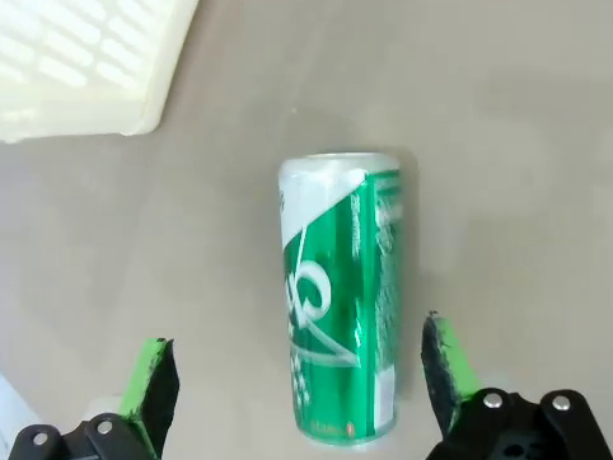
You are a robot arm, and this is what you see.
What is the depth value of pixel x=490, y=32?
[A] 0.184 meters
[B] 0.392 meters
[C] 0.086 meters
[A] 0.184 meters
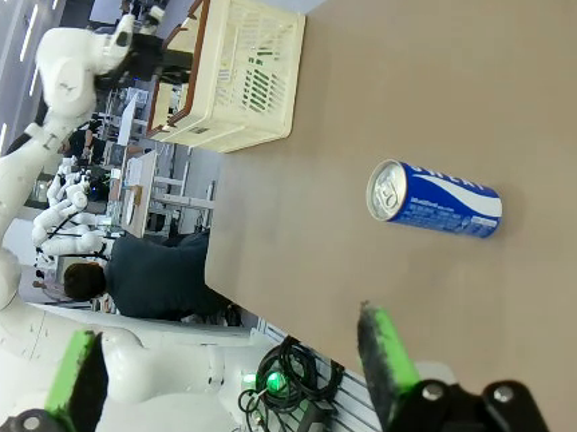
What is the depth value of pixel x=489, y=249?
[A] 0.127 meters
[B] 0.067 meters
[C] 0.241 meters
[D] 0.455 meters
[D] 0.455 meters
